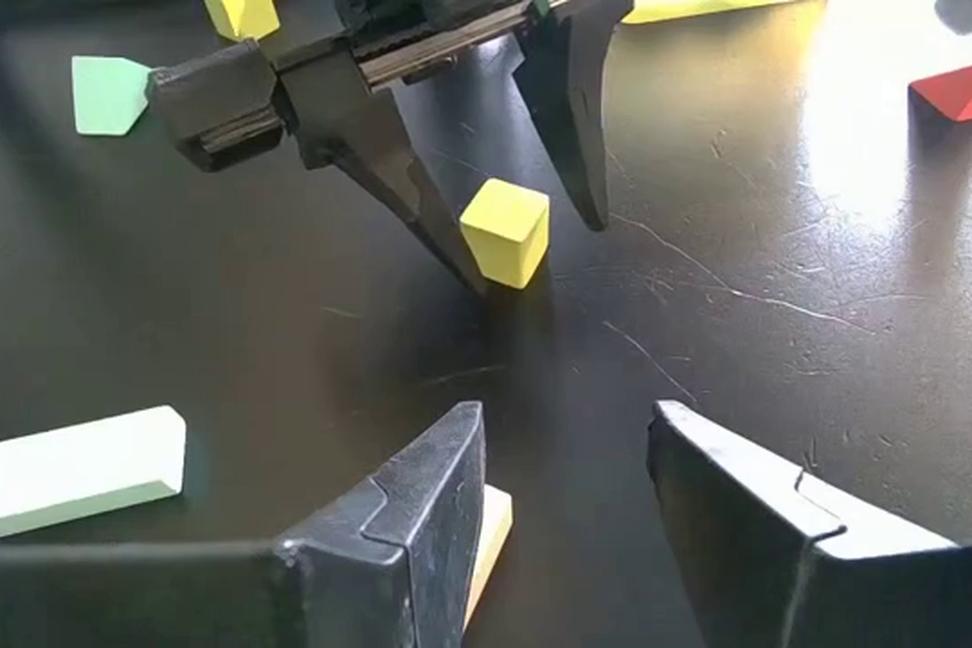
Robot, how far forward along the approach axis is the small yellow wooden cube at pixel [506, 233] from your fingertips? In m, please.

0.138 meters

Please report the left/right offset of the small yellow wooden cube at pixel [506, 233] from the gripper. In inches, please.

left: 0.6 inches

